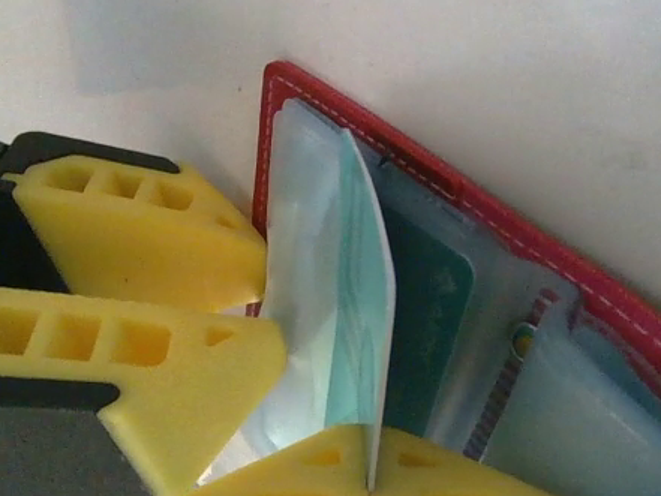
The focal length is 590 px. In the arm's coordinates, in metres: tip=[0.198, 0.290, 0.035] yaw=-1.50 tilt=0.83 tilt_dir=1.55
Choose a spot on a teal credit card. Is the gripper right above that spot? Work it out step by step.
Teal credit card: at (435, 276)
Going straight down, the gripper lands at: (442, 411)
Gap right in the picture: about -0.005 m
Gap up in the picture: about 0.023 m
Picture right, in the arm's axes = (cos(yaw), sin(yaw)) = (cos(-1.50), sin(-1.50)) = (0.071, -0.997)
Picture up, in the arm's axes = (-sin(yaw), cos(yaw)) = (0.997, 0.071)
Move = gap right * picture right + gap up * picture up = -0.005 * (0.071, -0.997) + 0.023 * (0.997, 0.071) = (0.023, 0.007) m
New position = tip + move = (0.198, 0.290) + (0.023, 0.007) = (0.221, 0.297) m
Length of the move = sqrt(0.023^2 + 0.007^2) = 0.024 m
Lined up (within 0.02 m)? 0.024 >= 0.02, so no
